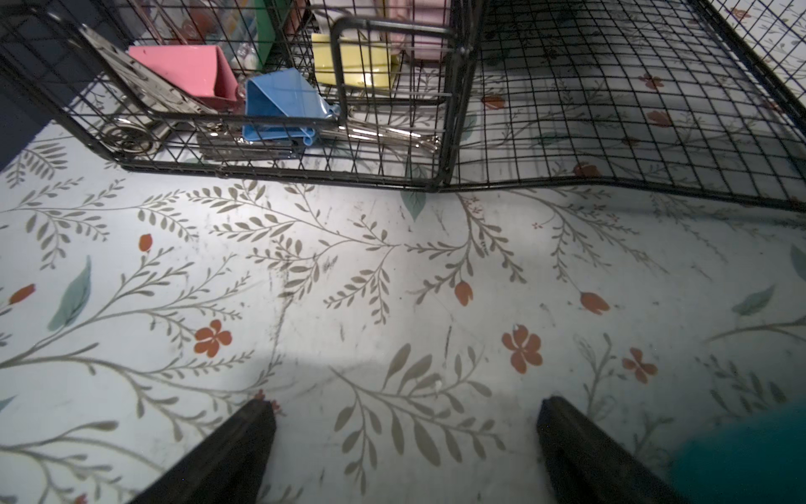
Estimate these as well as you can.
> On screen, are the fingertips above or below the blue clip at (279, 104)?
below
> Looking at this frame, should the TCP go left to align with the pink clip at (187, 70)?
yep
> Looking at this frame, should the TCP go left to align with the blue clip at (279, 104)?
yep
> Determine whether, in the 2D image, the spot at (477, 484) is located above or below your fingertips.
below
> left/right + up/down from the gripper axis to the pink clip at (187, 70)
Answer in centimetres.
11.2 centimetres to the left, 10.1 centimetres up
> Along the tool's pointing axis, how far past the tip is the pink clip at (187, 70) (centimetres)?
10.9 centimetres
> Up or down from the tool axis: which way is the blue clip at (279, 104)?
up
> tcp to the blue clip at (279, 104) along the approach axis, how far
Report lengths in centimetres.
7.8 centimetres
